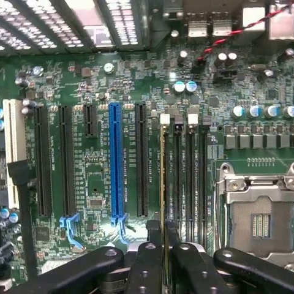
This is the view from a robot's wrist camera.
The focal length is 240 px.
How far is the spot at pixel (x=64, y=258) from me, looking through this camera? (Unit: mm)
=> approx. 204 mm
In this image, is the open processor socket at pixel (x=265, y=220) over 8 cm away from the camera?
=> yes
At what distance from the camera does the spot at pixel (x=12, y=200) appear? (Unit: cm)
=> approx. 18.8 cm
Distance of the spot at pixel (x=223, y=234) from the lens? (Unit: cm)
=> approx. 19.5 cm
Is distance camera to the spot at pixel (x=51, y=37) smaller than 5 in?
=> no
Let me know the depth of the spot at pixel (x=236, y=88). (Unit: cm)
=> approx. 19.2 cm
